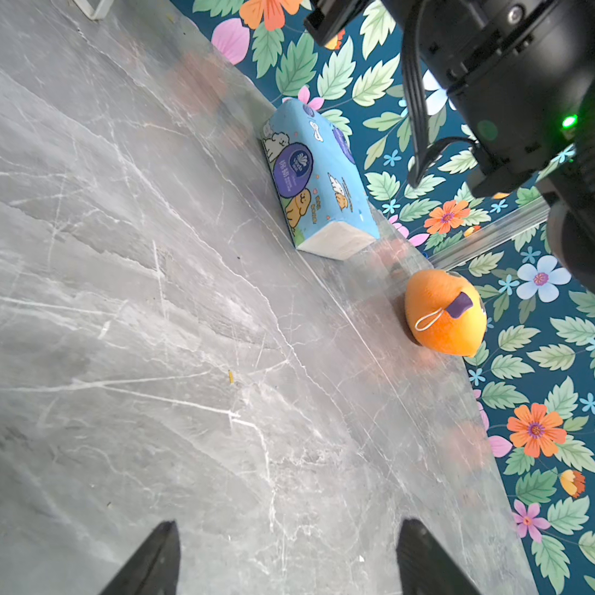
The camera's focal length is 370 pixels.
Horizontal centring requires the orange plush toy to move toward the left.
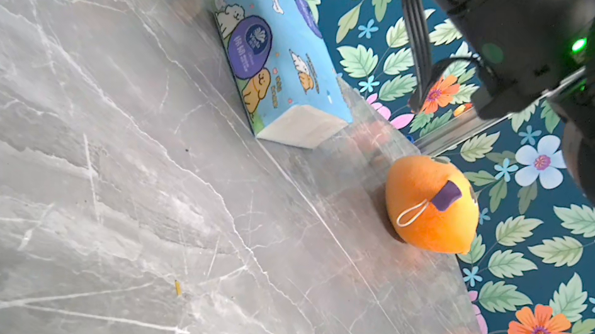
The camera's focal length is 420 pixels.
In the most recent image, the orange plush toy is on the right.
